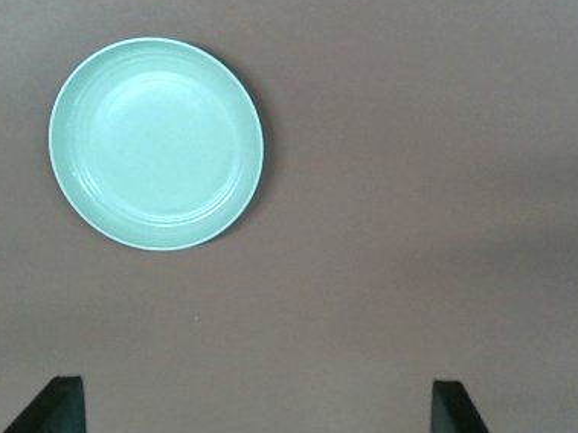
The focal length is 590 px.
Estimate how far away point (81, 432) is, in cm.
15.5
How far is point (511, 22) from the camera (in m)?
0.54
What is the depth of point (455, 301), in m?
0.60
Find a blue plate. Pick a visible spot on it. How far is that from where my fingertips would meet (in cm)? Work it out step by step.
Where the fingertips would meet: at (263, 394), depth ≈ 16.4 cm
Blue plate: at (154, 130), depth ≈ 56.1 cm
Ahead = object depth − fingertip depth = 56.1 − 16.4 = 39.7 cm
Right of the fingertips ≈ -13.0 cm
Down from the fingertips ≈ -10.6 cm
Straight-line distance = √(ahead² + right² + down²) = √(39.7² + (-13.0)² + (-10.6)²) = 43.1 cm
